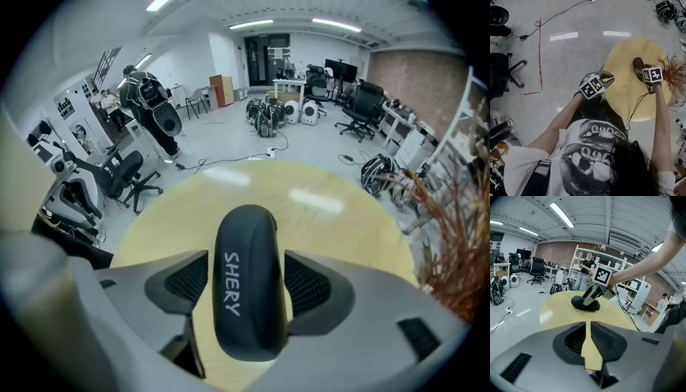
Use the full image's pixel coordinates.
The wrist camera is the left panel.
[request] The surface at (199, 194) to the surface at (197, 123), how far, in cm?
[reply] 305.2 cm.
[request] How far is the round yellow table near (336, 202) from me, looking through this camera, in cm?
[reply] 17.1 cm.
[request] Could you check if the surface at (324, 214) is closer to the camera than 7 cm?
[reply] No.
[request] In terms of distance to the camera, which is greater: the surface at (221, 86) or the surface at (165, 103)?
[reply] The surface at (221, 86).
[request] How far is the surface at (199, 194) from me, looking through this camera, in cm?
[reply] 20.9 cm.
